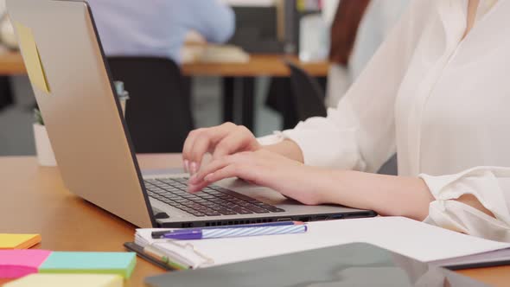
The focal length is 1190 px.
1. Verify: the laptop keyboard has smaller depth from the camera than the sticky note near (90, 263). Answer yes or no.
no
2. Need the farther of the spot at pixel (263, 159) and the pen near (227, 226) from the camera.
The spot at pixel (263, 159), by depth.
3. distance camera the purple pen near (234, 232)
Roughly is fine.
The purple pen near (234, 232) sits about 109 centimeters away.
